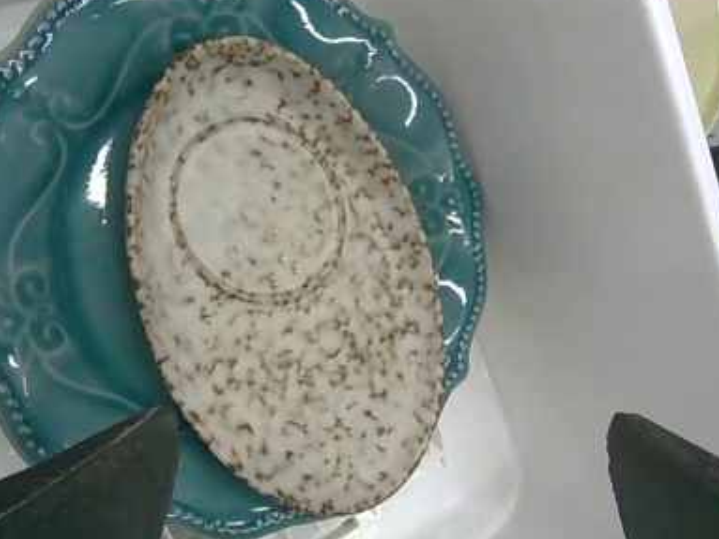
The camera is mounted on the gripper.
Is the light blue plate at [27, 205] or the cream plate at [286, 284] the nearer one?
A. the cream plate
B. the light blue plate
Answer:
B.
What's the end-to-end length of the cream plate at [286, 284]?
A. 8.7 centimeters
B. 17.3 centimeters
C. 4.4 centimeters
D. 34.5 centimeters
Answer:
B.
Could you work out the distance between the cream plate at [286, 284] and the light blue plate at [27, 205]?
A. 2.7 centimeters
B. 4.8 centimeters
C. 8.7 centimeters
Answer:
C.
